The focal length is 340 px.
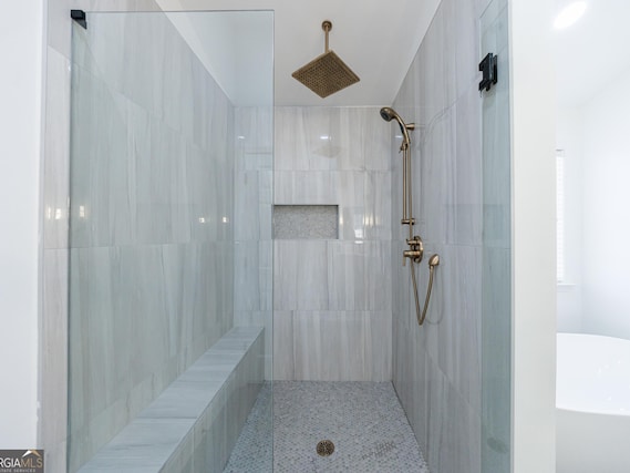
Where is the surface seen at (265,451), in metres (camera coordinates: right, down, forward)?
(-0.19, 0.82, 1.30)

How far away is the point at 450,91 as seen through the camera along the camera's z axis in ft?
4.87

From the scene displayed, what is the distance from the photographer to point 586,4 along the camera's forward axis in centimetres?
177

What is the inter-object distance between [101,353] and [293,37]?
6.39 ft

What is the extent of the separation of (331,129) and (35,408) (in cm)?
275

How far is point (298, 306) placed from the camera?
311 centimetres

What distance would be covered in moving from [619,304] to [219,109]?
3046 millimetres

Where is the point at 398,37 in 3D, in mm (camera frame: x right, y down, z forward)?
(516, -1234, 2093)

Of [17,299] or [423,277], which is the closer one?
[17,299]

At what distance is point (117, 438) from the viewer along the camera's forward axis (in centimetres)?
121

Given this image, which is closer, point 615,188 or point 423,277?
point 423,277

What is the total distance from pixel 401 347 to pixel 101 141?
2.34 metres

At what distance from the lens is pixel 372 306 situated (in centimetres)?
309

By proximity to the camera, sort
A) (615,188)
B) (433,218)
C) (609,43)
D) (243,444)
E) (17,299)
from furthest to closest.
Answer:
(615,188) → (609,43) → (433,218) → (243,444) → (17,299)

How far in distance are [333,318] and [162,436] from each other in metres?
2.02

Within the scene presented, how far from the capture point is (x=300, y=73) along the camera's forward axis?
2030 millimetres

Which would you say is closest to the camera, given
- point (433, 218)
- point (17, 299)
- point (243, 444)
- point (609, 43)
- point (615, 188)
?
point (17, 299)

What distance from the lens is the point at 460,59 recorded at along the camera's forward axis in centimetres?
135

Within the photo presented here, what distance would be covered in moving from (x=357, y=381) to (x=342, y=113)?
2.44 m

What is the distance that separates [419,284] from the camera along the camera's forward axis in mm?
2036

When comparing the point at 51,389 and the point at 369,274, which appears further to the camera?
the point at 369,274

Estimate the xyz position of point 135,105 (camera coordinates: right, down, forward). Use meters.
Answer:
(-0.64, -0.46, 1.24)

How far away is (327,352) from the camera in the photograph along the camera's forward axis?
3095 millimetres
